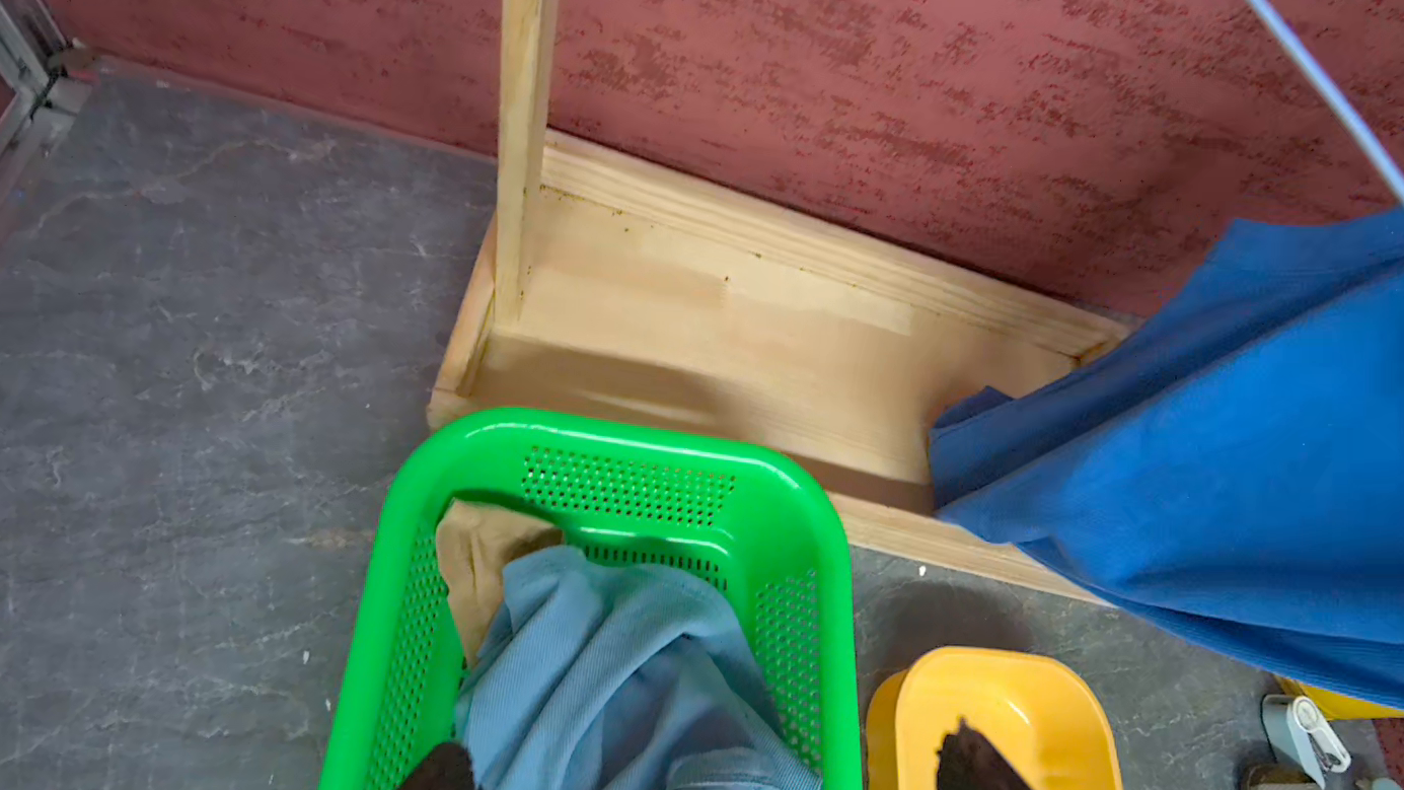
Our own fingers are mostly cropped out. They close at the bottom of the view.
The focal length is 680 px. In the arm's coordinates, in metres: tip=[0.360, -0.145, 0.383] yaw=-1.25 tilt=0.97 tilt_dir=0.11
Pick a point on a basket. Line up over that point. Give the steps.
Basket: at (712, 507)
Going straight down, the gripper lands at: (535, 759)
Gap right in the image ≈ 0.103 m
Gap up in the image ≈ 0.143 m
Image right, in the arm's axes = (cos(yaw), sin(yaw)) = (cos(-1.25), sin(-1.25)) = (0.315, -0.949)
Image up, in the arm's axes = (-sin(yaw), cos(yaw)) = (0.949, 0.315)
Move = gap right * image right + gap up * image up = 0.103 * (0.315, -0.949) + 0.143 * (0.949, 0.315) = (0.168, -0.053) m
Target = tip + move = (0.360, -0.145) + (0.168, -0.053) = (0.528, -0.198) m
Distance to move = sqrt(0.168^2 + (-0.053)^2) = 0.176 m
Lined up to begin with (within 0.02 m)? 0.176 >= 0.02, so no
